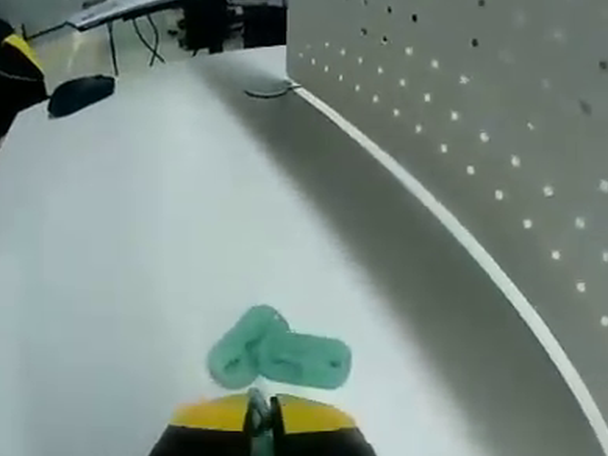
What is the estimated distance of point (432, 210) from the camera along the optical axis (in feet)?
0.780

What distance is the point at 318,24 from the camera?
280 mm

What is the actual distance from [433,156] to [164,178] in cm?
20.2

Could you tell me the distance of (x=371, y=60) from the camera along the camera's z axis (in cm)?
24.0

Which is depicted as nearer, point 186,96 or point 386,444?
point 386,444

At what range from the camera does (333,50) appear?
277 mm

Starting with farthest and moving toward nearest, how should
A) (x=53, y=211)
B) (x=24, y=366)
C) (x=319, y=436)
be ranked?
(x=53, y=211) → (x=24, y=366) → (x=319, y=436)

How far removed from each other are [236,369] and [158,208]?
132mm

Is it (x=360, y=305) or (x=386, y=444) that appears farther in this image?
(x=360, y=305)

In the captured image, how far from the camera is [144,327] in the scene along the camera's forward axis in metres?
0.154

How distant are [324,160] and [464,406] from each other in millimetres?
209

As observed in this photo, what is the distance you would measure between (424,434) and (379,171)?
0.656 feet

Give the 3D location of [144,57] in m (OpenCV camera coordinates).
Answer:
(-1.515, -1.732, 2.691)

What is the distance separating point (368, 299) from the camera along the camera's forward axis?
181mm

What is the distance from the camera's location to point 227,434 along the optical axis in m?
0.070

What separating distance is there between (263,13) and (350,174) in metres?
2.458

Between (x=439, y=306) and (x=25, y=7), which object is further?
(x=25, y=7)

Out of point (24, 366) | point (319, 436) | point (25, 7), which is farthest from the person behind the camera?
point (25, 7)

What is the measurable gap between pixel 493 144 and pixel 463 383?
13.5cm

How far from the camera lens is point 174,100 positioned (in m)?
0.345

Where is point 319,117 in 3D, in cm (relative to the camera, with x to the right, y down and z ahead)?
(1.8, -11.2, 32.6)

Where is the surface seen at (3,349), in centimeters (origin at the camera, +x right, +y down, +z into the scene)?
(-17.4, 7.1, 12.5)

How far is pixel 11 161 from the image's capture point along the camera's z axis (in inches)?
10.05
